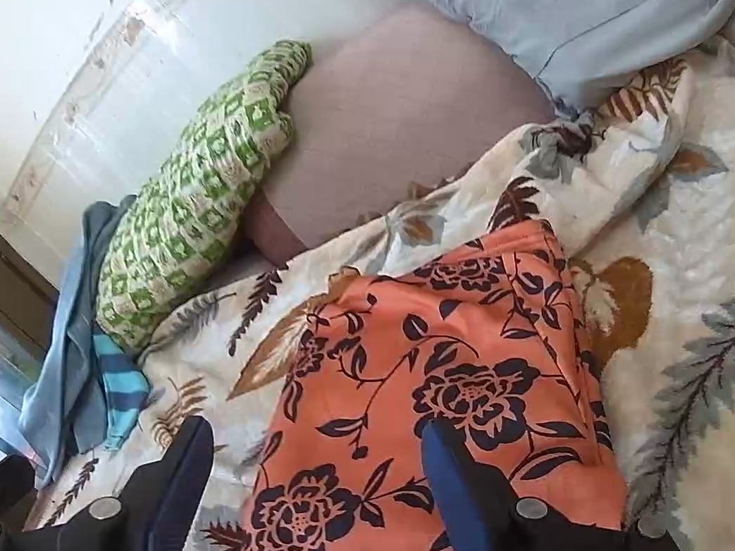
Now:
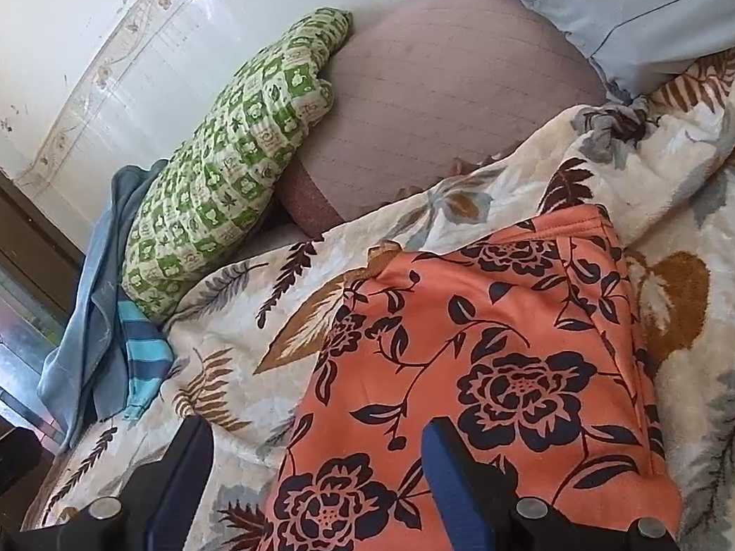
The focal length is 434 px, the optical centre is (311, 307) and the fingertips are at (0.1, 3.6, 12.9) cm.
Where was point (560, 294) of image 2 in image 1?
[506, 306]
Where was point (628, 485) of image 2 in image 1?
[572, 473]
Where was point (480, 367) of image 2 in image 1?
[432, 378]
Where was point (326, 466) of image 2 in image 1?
[296, 477]
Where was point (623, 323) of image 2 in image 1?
[565, 329]
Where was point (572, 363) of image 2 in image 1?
[517, 369]
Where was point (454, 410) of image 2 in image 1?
[410, 419]
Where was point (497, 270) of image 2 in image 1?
[447, 288]
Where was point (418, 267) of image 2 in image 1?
[374, 290]
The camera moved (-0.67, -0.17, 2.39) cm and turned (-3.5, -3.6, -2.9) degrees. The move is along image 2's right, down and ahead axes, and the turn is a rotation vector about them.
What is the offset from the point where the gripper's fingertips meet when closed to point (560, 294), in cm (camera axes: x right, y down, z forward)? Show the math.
In image 1: (506, 306)
Lens distortion: too large to triangulate
Depth by eye ≈ 23.6 cm
Right of the camera ≈ 15.4 cm
Down from the camera ≈ -0.8 cm
Offset = (right, down, depth) - fingertips = (15.4, -0.8, 23.6) - (0.1, 3.6, 12.9) = (15.3, -4.4, 10.7) cm
Would closing now pinch that exact spot? no
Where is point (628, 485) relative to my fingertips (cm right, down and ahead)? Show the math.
In image 1: (572, 473)
Lens distortion: too large to triangulate
Depth by eye ≈ 12.9 cm
Right of the camera ≈ 12.8 cm
Down from the camera ≈ 7.2 cm
Offset = (right, down, depth) - fingertips = (12.8, 7.2, 12.9) - (0.1, 3.6, 12.9) = (12.7, 3.6, 0.0) cm
Would closing now pinch that exact spot? no
